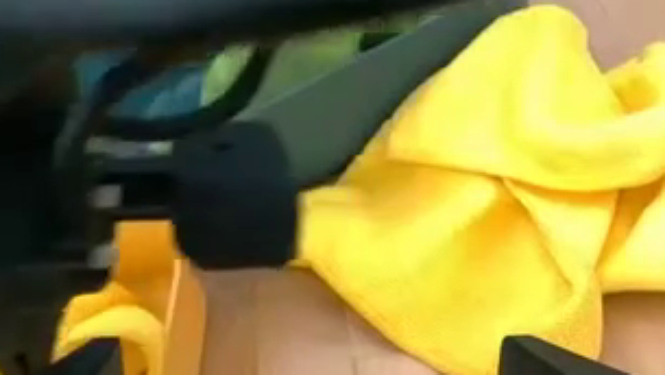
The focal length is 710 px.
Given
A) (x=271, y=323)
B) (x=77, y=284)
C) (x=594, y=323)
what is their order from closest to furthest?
(x=77, y=284)
(x=594, y=323)
(x=271, y=323)

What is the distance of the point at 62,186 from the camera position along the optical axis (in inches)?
6.43

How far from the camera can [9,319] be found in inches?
5.91

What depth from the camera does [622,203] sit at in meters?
0.31

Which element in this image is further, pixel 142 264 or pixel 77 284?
pixel 142 264

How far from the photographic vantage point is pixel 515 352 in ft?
0.34

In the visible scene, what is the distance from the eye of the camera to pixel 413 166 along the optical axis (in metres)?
0.35

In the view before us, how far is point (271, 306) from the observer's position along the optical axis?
365mm

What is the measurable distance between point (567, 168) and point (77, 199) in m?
0.22

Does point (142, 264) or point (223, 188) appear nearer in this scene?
point (223, 188)

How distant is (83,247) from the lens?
156 mm

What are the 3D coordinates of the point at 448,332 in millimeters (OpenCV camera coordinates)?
(49, 63, 309)

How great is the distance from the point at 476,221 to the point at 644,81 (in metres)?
0.09

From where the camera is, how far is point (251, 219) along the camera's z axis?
0.714 feet

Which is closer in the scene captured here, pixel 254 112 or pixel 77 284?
pixel 77 284

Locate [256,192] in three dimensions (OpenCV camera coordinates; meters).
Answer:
(-0.024, 0.002, 0.220)

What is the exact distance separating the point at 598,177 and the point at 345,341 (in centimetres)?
13.2

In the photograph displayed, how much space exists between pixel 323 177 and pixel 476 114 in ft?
0.31

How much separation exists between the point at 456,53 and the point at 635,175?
0.349 ft

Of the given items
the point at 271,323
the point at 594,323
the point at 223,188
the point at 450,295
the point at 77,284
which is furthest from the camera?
the point at 271,323

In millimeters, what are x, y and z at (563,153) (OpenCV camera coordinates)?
(95, -13, 312)

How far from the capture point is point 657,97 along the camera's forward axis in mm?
318

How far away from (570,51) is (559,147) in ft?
0.17
